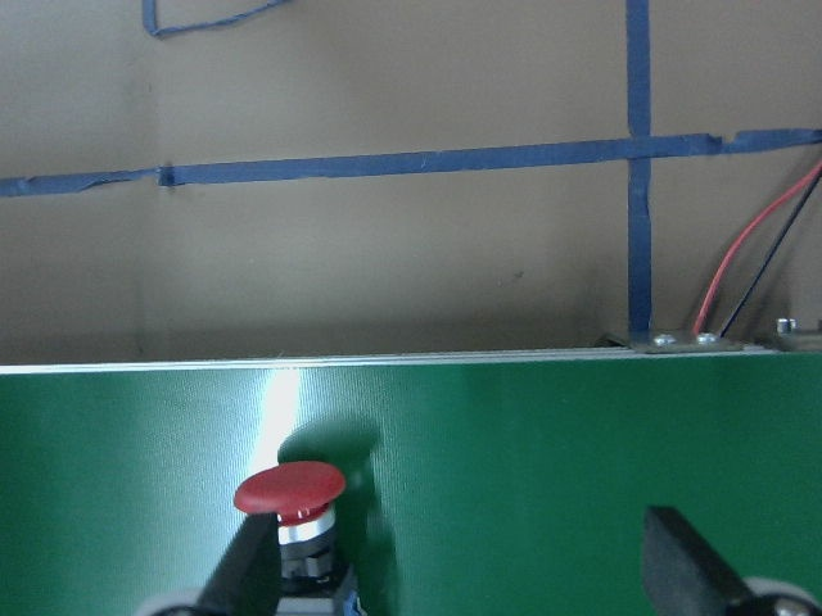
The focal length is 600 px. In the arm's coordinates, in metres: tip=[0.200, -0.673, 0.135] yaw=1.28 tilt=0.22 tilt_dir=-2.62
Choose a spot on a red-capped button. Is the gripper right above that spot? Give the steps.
Red-capped button: at (296, 490)
Going straight down, the gripper lands at: (472, 469)
Error right in the picture ≈ -0.063 m
Error up in the picture ≈ -0.006 m
Picture right, in the arm's axes = (cos(yaw), sin(yaw)) = (cos(1.28), sin(1.28)) = (0.287, 0.958)
Picture up, in the arm's axes = (-sin(yaw), cos(yaw)) = (-0.958, 0.287)
Move = error right × picture right + error up × picture up = -0.063 × (0.287, 0.958) + (-0.006) × (-0.958, 0.287) = (-0.012, -0.062) m
New position = tip + move = (0.200, -0.673) + (-0.012, -0.062) = (0.188, -0.735) m
Distance to move = √((-0.012)² + (-0.062)²) = 0.063 m
Lined up (within 0.02 m)? 0.063 ≥ 0.02, so no
